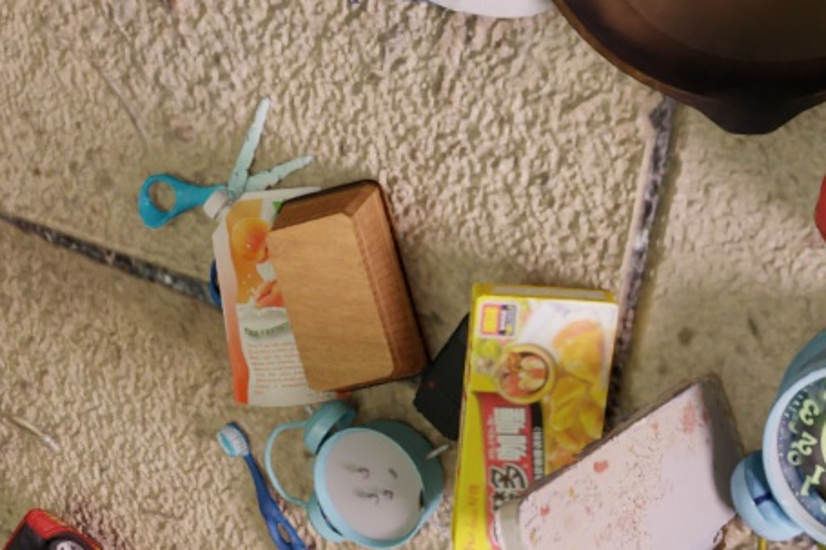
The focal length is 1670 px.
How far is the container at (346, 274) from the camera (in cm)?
90.9
